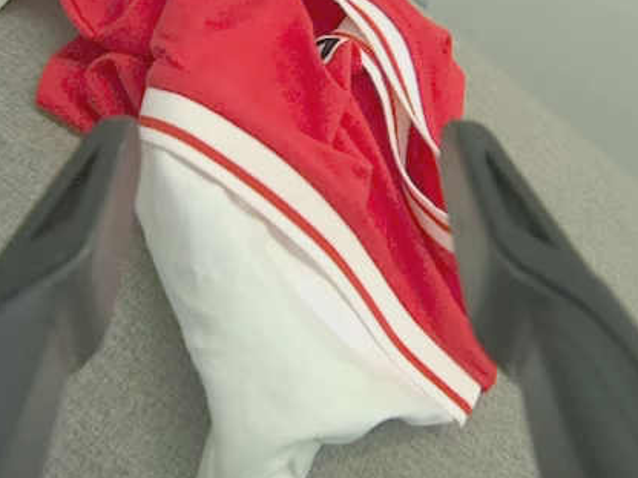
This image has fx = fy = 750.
Q1. Say how far point <361, 6> is from point <318, 80>. I need it in cm. Number only.
A1. 4.9

Q2. Say how far point <247, 63> is from point <72, 285>. I need it in cm. Number only.
A2. 15.6

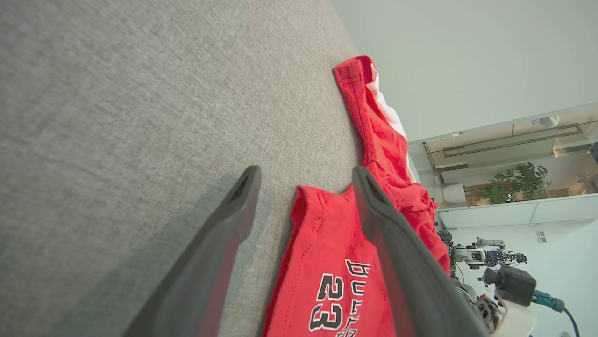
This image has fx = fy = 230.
Q3. Say how far point <158, 142> is from point <239, 128>. I need it in cm. Number only.
A3. 3.8

Q4. Say how far point <285, 47> is from point <148, 271>. I need it in cm. Number only.
A4. 14.3

